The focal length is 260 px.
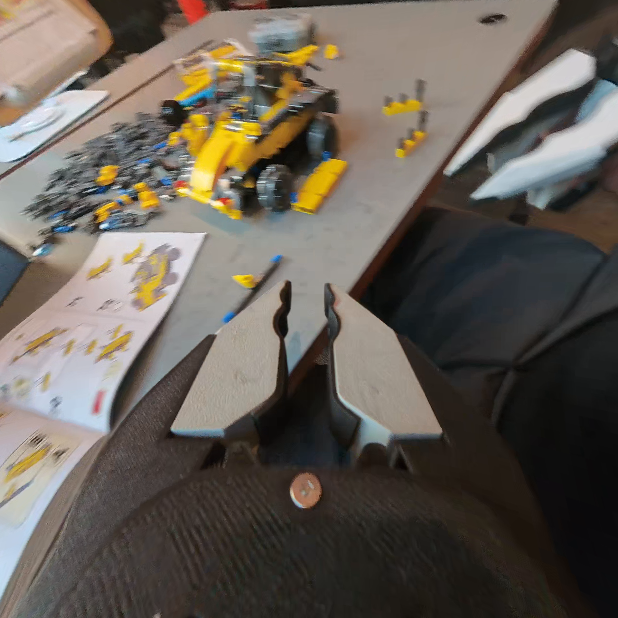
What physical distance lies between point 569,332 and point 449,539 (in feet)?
0.84

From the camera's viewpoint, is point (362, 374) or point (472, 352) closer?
point (362, 374)

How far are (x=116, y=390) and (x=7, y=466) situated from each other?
0.07m

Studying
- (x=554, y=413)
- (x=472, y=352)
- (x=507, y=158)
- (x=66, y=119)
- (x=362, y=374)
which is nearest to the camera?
(x=362, y=374)

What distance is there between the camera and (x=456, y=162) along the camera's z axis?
18.5 centimetres

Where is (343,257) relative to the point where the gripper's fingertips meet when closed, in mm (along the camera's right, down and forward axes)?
(28, -28, 61)

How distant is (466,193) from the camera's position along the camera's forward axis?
1.09 metres

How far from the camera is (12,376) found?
0.19 metres

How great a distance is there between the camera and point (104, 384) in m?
0.18

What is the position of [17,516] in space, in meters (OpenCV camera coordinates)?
(-0.163, 0.116, 0.145)

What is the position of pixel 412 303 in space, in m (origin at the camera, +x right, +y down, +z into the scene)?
(0.110, -0.006, 0.277)

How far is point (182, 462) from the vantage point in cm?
5.8

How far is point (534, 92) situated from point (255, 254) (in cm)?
22.6

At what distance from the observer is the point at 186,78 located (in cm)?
41.9

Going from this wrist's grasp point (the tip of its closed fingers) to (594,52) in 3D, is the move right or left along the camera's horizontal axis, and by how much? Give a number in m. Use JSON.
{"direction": "right", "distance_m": 0.179}

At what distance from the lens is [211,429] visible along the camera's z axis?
0.06m

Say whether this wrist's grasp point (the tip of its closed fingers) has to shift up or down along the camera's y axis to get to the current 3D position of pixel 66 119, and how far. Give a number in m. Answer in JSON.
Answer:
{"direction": "up", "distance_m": 0.330}

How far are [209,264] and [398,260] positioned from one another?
21.1 centimetres

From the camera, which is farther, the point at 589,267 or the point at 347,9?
the point at 347,9

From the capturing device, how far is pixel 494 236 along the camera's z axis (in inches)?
11.81

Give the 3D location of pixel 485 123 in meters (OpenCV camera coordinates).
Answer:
(0.124, -0.130, 0.182)

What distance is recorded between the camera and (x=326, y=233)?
230mm

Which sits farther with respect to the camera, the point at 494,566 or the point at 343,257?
the point at 343,257

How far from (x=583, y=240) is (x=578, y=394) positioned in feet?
0.65

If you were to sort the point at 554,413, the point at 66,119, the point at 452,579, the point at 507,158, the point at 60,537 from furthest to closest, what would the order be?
the point at 66,119 > the point at 507,158 > the point at 554,413 > the point at 60,537 > the point at 452,579

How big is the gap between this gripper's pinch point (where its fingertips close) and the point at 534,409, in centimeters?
19.4

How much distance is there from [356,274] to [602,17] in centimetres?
22.7
